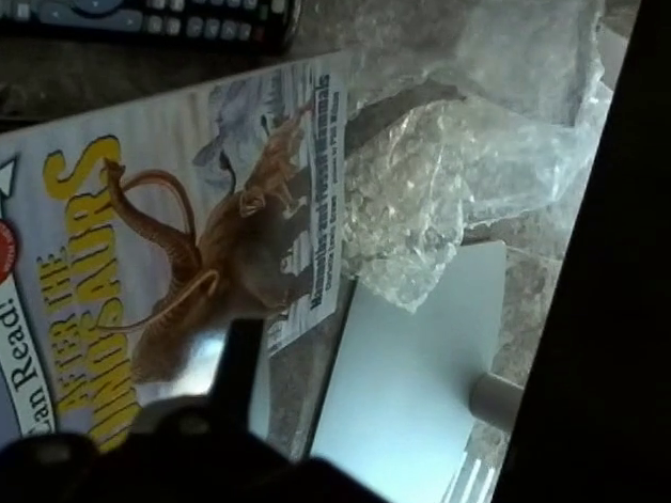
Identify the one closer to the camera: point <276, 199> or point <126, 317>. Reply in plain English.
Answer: That would be point <126, 317>.
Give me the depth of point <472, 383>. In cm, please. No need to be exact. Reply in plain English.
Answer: The camera is 57 centimetres from point <472, 383>.
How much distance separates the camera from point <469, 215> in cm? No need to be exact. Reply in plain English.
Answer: About 49 centimetres from the camera.
